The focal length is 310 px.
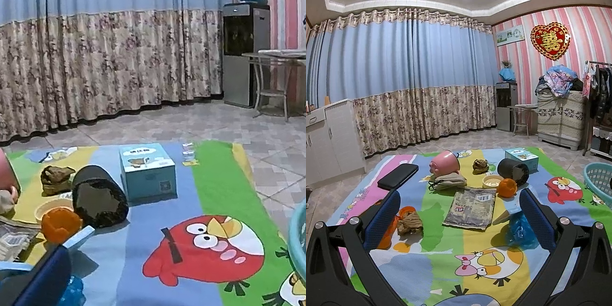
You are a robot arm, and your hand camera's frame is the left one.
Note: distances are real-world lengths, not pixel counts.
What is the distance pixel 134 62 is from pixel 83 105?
24.02 inches

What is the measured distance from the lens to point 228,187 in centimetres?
44.7

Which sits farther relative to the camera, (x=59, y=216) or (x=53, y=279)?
(x=59, y=216)

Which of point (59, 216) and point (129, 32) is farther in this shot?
point (129, 32)

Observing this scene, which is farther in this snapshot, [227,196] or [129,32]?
[129,32]

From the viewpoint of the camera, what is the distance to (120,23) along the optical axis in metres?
2.548

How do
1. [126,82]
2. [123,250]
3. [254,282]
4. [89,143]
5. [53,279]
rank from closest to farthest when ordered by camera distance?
[53,279] → [254,282] → [123,250] → [89,143] → [126,82]

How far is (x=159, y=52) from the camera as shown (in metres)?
2.812

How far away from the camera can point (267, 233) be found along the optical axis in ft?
1.080

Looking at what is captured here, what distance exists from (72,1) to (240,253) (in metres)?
2.513

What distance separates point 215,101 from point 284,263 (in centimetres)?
295.4

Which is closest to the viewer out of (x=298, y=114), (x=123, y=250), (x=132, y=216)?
(x=123, y=250)

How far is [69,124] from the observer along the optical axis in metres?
2.709

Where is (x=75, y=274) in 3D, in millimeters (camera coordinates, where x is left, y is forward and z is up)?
(84, 296, -125)

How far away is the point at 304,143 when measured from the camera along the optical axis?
187.2cm

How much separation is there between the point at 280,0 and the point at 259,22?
1.071ft

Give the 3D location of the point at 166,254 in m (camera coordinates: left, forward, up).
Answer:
(-0.013, 0.316, -0.109)

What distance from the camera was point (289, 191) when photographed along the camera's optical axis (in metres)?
1.318

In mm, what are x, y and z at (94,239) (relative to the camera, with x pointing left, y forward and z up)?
(72, 353, -103)

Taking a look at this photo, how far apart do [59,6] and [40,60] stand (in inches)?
18.58

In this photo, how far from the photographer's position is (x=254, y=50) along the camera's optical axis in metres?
2.657

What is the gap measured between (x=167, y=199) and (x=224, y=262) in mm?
148

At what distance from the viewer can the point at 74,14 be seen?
91.27 inches
